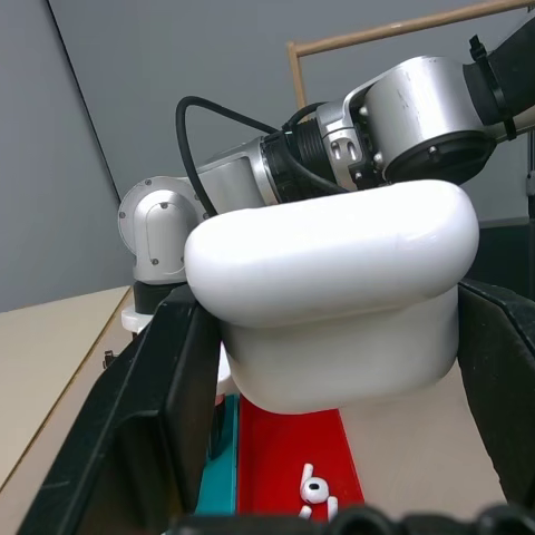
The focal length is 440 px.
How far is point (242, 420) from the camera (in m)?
0.324
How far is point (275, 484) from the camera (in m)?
0.279
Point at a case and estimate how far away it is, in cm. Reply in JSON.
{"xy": [338, 290], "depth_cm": 7.5}
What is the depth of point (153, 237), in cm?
30.3
